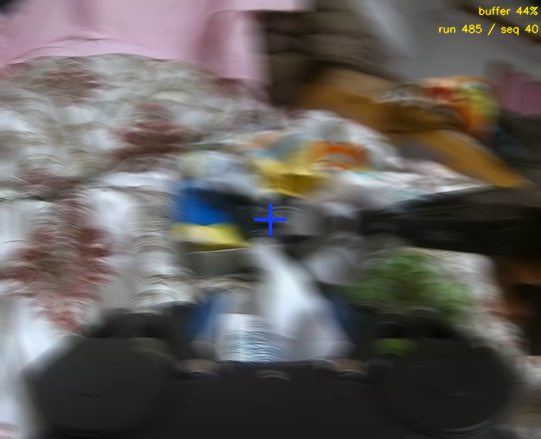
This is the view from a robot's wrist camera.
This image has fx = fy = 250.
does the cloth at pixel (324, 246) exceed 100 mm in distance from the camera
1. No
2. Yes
2.
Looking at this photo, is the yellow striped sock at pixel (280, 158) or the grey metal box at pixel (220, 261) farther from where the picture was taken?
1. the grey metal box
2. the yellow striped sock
2.
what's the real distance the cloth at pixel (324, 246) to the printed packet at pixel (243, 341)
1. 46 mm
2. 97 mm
2.
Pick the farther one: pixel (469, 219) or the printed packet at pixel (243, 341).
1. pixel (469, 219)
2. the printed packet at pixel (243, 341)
2.
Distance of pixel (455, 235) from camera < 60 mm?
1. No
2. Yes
1.
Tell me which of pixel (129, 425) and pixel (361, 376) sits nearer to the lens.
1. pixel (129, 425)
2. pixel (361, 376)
1.
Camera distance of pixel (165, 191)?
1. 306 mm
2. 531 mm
1.
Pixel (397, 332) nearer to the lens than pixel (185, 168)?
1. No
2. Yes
2.
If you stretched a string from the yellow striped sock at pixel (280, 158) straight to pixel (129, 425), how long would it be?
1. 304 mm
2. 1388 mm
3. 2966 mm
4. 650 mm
1.
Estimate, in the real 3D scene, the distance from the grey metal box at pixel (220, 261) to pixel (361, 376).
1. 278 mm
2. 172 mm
2.
